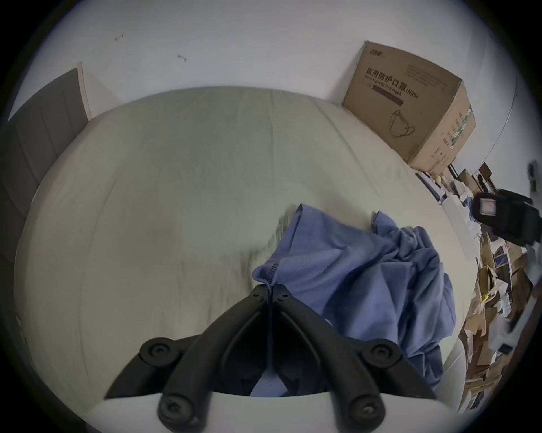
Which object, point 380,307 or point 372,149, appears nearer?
point 380,307

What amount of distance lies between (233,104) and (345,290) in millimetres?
548

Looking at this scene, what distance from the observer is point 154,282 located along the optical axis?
13.3 centimetres

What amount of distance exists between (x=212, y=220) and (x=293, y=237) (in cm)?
10.0

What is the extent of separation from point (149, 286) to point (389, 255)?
0.947 ft

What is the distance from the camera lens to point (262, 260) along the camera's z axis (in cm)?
17.3

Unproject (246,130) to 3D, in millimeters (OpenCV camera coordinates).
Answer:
(-55, -194, 321)

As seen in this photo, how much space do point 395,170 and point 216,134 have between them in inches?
20.58

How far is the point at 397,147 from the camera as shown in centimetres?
52.8

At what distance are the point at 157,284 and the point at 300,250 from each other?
0.538 feet

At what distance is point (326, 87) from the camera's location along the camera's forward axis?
27.16 inches

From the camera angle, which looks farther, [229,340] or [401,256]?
[401,256]

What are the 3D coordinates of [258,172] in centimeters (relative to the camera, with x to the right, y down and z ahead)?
(-2.1, -7.2, 24.8)

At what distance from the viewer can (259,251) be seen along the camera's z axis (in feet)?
0.586

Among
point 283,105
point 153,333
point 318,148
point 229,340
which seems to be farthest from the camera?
point 283,105

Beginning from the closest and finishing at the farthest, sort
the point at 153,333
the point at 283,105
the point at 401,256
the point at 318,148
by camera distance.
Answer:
the point at 153,333
the point at 401,256
the point at 318,148
the point at 283,105

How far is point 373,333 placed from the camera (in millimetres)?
108

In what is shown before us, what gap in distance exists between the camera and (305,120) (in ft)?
1.391

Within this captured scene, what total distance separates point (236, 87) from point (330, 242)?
2.538 ft

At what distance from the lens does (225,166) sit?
0.799 ft

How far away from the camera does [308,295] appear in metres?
0.144

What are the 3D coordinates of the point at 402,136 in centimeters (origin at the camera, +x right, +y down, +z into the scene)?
(57.5, -35.6, 48.6)

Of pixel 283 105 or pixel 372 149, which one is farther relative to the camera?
pixel 283 105
